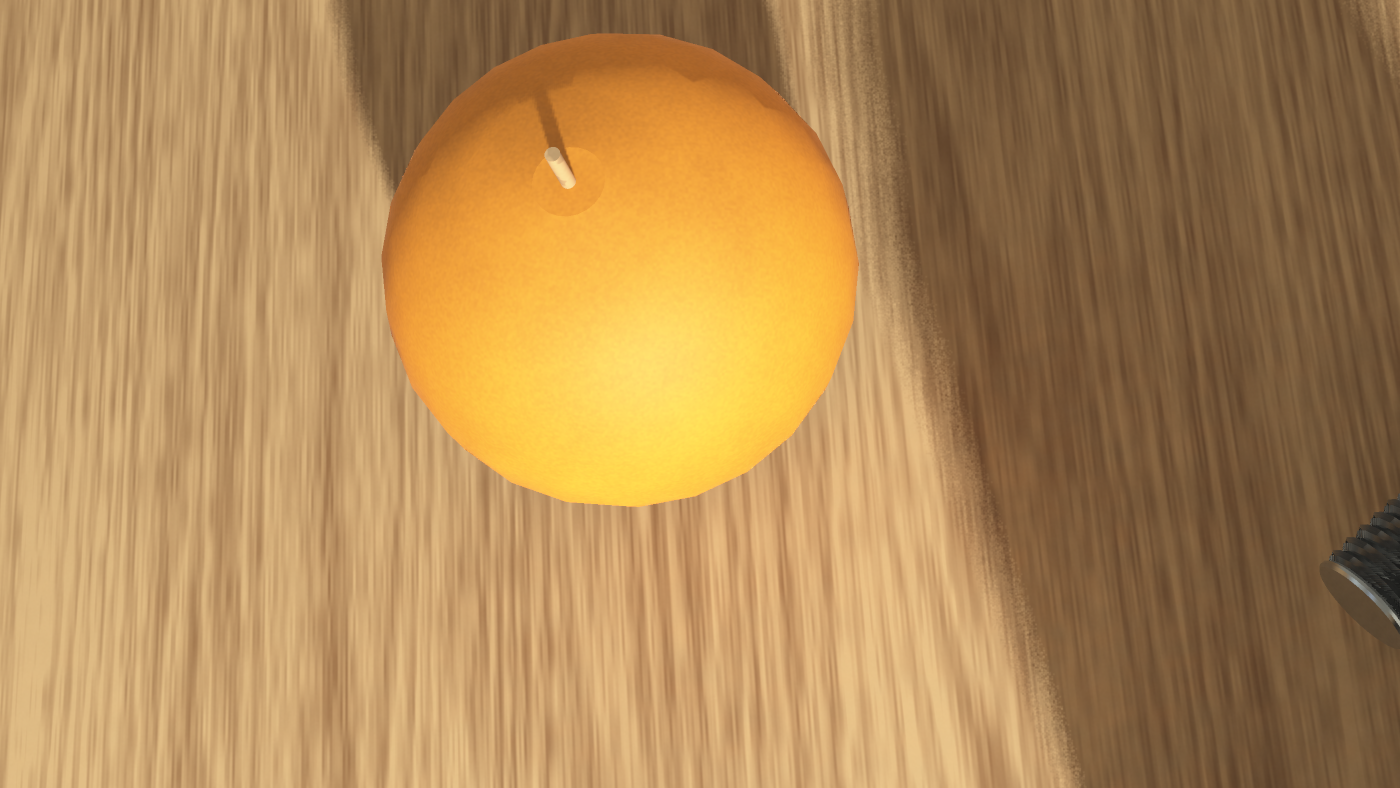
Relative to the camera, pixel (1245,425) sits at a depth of 14.0 in.
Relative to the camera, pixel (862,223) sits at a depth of 15.0 in.
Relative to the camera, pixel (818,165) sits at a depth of 12.9 in.
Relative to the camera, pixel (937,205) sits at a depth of 15.0 in.
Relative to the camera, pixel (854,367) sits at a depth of 14.7 in.
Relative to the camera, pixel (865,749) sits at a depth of 13.8 in.
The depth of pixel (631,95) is 12.4 in.
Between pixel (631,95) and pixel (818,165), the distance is 1.4 in.
